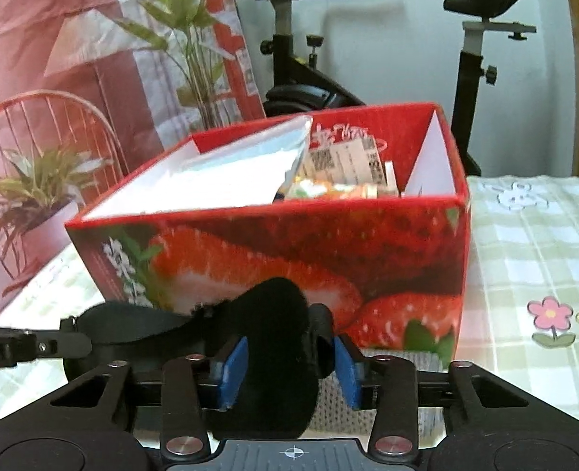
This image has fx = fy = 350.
In this image, the depth of the exercise bike at <284, 62> is roughly 1057 mm.
distance from the exercise bike at <284, 62> to the spot at <534, 138> is roughly 898 mm
In camera coordinates, the spot at <482, 277> has a depth of 278 mm.
From the look of it, the spot at <417, 34> is 1031 mm from the camera.
distance from the spot at <405, 287> to the spot at <293, 258> is roughly 64 mm
From where the picture was taken, the spot at <534, 138> is about 994 mm away.
The camera is separated from the spot at <405, 287> by 185 mm.
